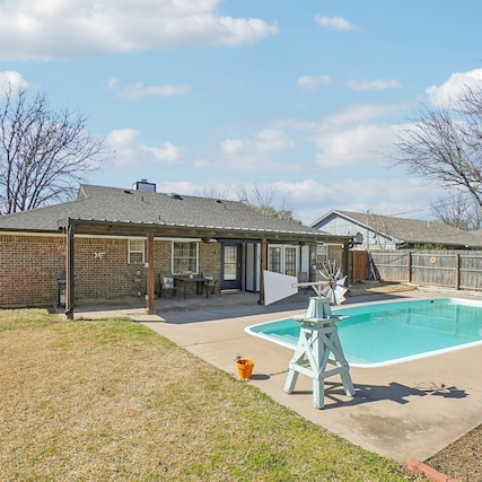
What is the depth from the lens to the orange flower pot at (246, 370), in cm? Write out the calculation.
Edges: (244, 358), (244, 380)
Physical size parallel to the image plane ≈ 30.5 cm
Size in pixels = 380 - 358 = 22 px
Focal length ≈ 390 px
Distance = focal length * physical size / size in pixels = 390 * 30.5 / 22 = 540.7 cm
